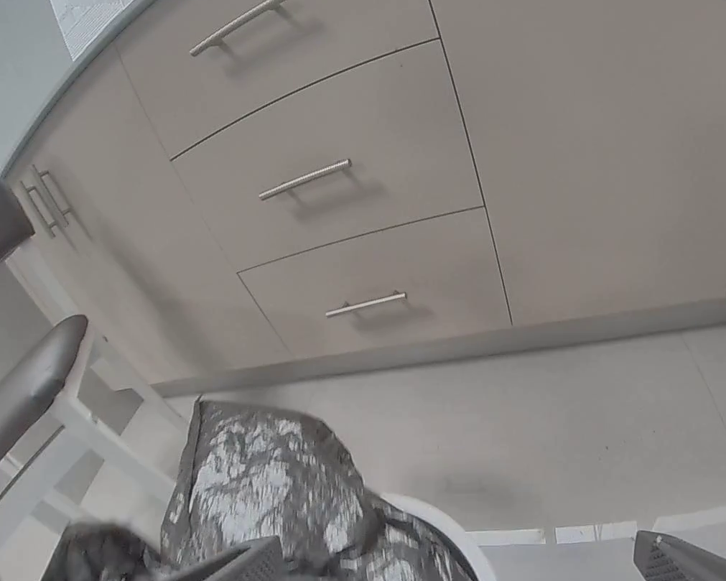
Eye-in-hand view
Q1. Distance of the point at (357, 126) from the lens? Report lengths in centimetres. Number only.
A1. 48

Q2. Which is further off, the point at (567, 516) or the point at (426, 378)?
A2. point at (426, 378)

Q3. The point at (533, 514) — depth? Report lengths in centimetres. Number only.
A3. 41

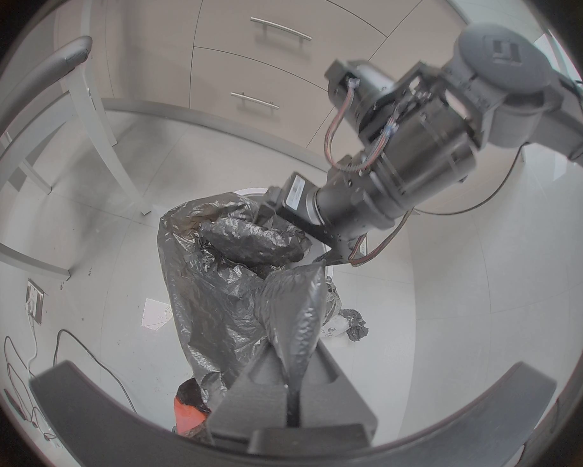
Q4. Distance of the point at (151, 192) from the lens? Report lengths in centimetres. Number only.
A4. 40

Q5. The point at (232, 177) — depth? Report lengths in centimetres. Number only.
A5. 53

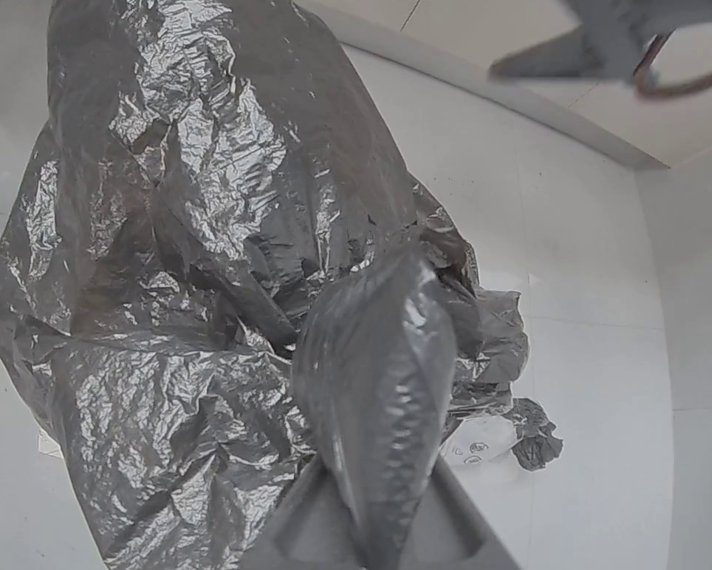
Q6. Distance of the point at (684, 223) from the lens? Report lengths in centimetres. Number only.
A6. 72

Q7. The point at (645, 367) — depth? Report lengths in centimetres. Number only.
A7. 71

